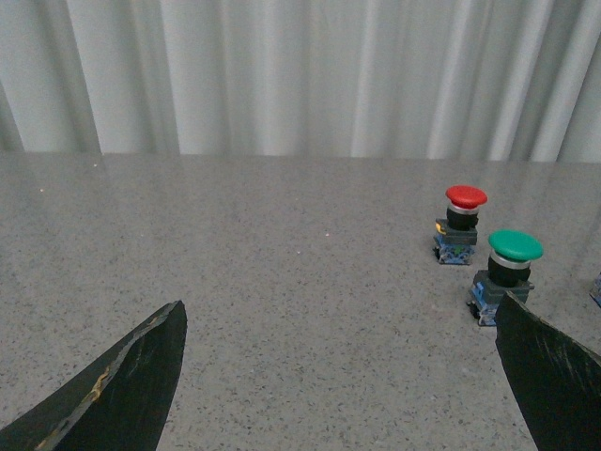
After a quarter turn to the right, which edge would the green button at pixel (x=514, y=244) be closer to, the bottom or top?
A) top
B) bottom
B
Which vertical edge of the frame is not the closest one to the green button at pixel (x=514, y=244), right or left?
A) right
B) left
B
Pushing the red-capped button at pixel (x=466, y=196) from its right side in the image, would it travel toward the edge or the middle of the photo?
A) the middle
B) the edge
A
